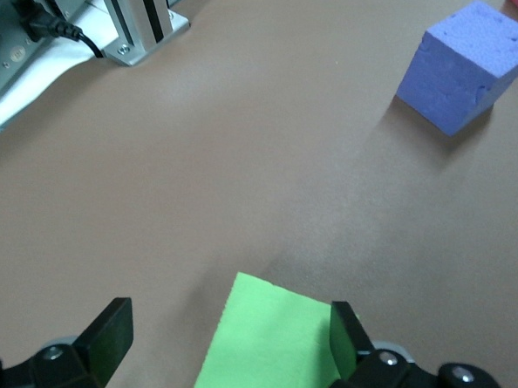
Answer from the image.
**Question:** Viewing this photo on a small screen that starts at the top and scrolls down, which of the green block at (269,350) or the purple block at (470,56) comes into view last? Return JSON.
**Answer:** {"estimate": "the green block"}

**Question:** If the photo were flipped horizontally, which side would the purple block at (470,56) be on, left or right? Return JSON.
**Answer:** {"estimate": "left"}

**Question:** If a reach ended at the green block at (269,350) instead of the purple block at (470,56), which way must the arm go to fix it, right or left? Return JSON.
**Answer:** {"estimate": "right"}

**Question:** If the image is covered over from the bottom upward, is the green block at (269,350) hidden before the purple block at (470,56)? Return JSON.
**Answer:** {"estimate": "yes"}

